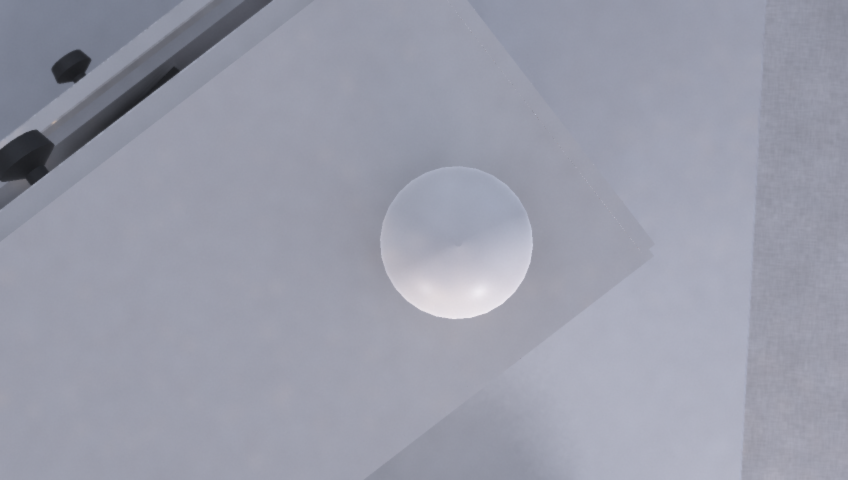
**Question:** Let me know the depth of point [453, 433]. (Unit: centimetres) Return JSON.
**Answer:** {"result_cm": 93.7}

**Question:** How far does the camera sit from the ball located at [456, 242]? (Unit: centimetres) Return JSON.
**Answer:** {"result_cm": 46.1}

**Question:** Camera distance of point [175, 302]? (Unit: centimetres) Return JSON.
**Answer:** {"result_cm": 51.7}

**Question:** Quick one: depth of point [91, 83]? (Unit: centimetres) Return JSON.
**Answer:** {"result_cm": 83.7}

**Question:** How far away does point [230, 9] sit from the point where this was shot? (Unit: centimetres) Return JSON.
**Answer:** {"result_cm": 85.4}

